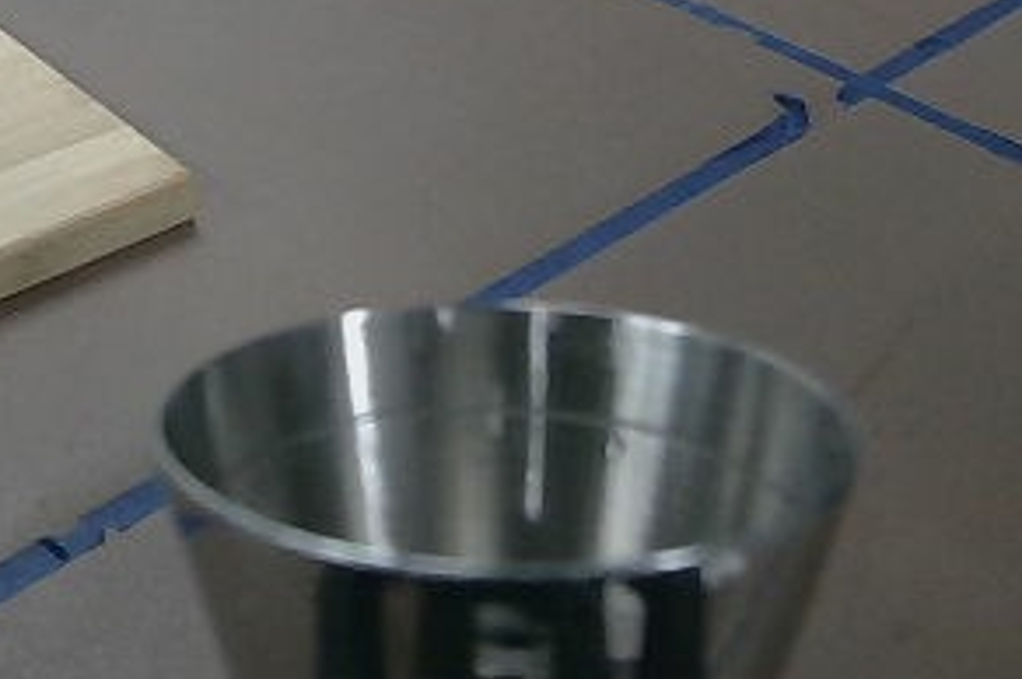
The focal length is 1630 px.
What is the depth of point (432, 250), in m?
0.49
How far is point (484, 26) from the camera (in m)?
0.62
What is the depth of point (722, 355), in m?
0.13
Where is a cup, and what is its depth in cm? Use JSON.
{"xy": [558, 586], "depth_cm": 9.1}
